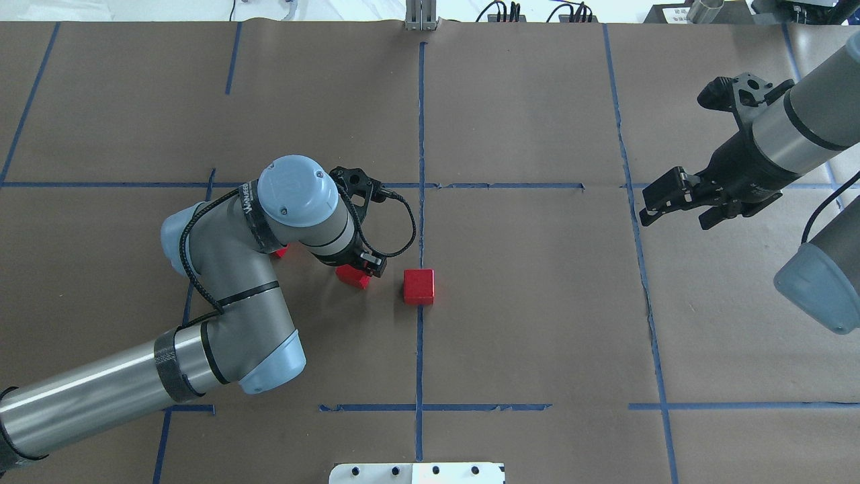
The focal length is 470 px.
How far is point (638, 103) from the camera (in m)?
0.971
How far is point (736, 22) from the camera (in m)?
1.058
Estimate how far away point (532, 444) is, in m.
0.739
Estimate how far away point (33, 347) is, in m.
0.786
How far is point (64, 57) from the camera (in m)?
0.996
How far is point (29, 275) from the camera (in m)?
0.826
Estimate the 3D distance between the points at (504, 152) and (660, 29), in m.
0.474
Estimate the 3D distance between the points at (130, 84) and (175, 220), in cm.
65.6
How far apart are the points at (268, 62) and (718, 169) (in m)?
0.868
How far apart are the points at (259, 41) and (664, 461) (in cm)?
110.3
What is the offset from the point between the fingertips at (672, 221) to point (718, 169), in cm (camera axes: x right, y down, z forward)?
-1.0, -5.2, -11.6
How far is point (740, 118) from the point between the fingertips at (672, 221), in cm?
17.6
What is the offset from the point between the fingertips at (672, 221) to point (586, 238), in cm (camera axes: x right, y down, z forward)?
-3.9, 2.2, 23.1
